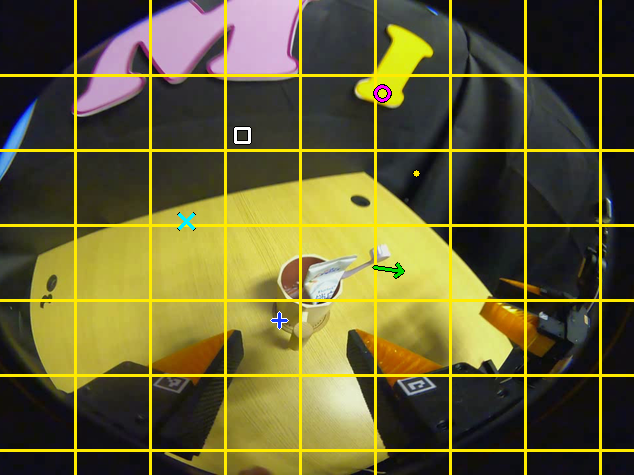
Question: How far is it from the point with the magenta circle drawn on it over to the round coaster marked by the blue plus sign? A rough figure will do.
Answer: 50 cm.

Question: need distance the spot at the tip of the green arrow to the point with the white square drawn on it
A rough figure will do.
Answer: 40 cm.

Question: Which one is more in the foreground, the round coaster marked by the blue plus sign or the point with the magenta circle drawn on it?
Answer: The round coaster marked by the blue plus sign.

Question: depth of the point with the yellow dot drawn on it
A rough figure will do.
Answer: 66 cm.

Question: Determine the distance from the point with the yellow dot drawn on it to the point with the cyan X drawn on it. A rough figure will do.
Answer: 72 cm.

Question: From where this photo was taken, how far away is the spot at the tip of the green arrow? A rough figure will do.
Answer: 38 cm.

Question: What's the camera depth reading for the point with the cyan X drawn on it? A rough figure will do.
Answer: 36 cm.

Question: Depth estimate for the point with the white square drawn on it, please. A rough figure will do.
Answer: 30 cm.

